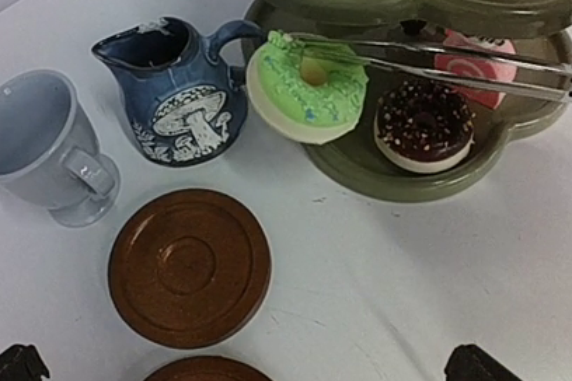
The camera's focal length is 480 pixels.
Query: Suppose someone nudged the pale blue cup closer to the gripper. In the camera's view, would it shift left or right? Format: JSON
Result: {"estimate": "right"}
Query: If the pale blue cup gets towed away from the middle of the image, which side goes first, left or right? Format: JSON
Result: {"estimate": "left"}
